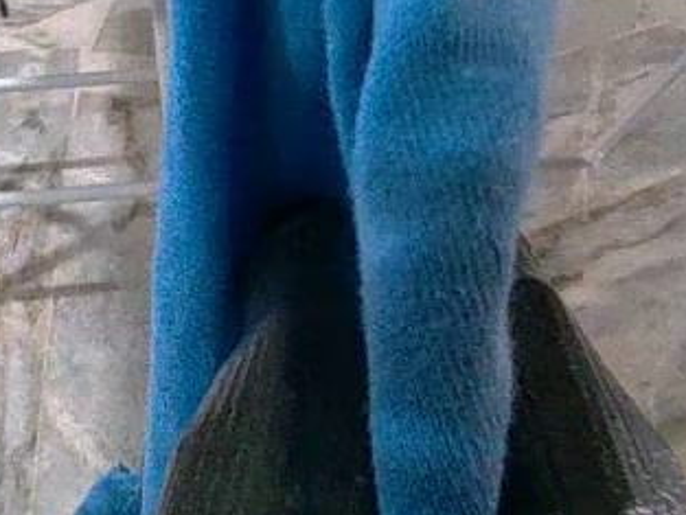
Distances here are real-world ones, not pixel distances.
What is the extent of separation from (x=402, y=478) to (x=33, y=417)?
950 mm

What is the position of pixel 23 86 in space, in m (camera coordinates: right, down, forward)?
(-0.436, -0.233, 1.195)

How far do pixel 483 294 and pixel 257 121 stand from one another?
3.9 centimetres

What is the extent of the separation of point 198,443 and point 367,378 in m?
0.013

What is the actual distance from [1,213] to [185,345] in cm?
112.1

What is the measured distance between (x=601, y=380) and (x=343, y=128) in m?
0.028

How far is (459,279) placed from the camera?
58 mm

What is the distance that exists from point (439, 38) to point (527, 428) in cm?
2.8

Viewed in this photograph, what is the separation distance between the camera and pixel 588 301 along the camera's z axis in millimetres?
1068

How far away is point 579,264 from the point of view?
3.625 feet

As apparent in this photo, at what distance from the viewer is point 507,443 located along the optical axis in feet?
0.210

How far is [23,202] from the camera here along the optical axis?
96.6 cm

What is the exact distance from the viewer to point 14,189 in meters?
1.158

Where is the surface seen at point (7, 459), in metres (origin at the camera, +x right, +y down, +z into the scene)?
(-0.339, 0.203, 0.904)

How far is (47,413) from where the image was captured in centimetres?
94.0

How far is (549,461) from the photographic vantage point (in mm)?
62

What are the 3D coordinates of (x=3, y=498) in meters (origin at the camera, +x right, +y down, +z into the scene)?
(-0.333, 0.235, 0.877)

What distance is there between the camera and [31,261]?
107.8 cm
